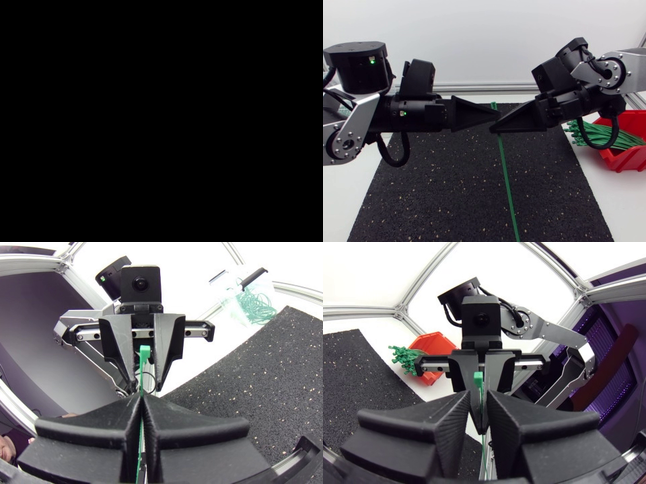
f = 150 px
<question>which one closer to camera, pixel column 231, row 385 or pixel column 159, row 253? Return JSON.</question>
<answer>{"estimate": "pixel column 231, row 385"}</answer>
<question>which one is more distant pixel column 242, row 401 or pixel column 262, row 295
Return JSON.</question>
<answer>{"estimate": "pixel column 262, row 295"}</answer>
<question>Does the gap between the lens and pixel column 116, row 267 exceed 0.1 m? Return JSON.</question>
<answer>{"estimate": true}</answer>
